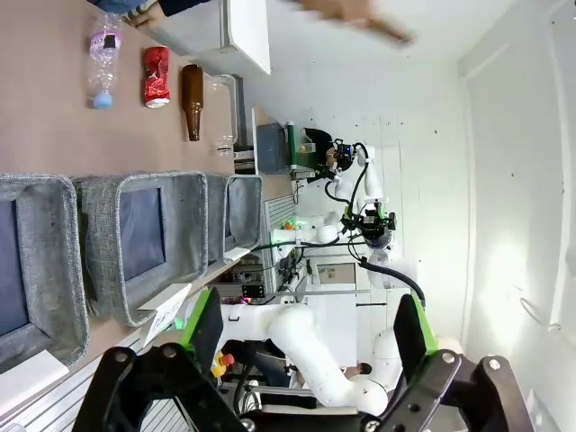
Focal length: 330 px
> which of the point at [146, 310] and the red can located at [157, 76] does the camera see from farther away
the red can located at [157, 76]
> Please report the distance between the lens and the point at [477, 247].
357.9 centimetres
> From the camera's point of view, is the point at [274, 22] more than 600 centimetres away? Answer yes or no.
no
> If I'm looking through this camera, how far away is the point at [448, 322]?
401.8 centimetres
